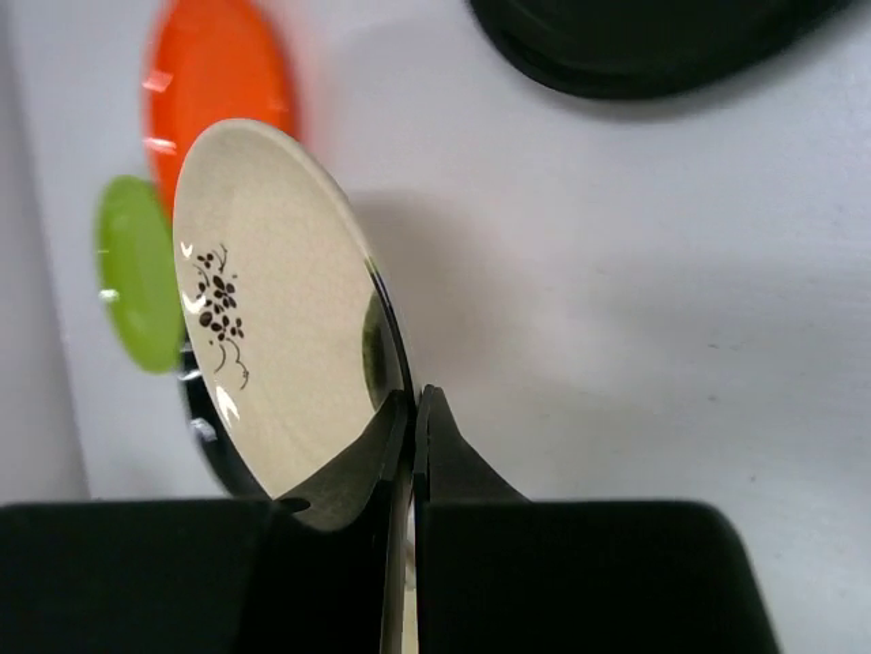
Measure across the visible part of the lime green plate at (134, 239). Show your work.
Real size: about 16.8 cm
Edges: (124, 175), (150, 371)
Size in the image = sqrt((150 - 124)^2 + (371 - 175)^2) = 198 px
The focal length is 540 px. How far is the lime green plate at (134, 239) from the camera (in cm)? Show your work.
Distance = focal length * real size / size in the image = 540 * 16.8 / 198 = 45.8 cm
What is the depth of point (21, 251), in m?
0.597
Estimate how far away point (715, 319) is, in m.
0.176
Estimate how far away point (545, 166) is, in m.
0.206
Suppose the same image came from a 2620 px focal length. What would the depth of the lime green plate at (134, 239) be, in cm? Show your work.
Distance = focal length * real size / size in the image = 2620 * 16.8 / 198 = 222.3 cm
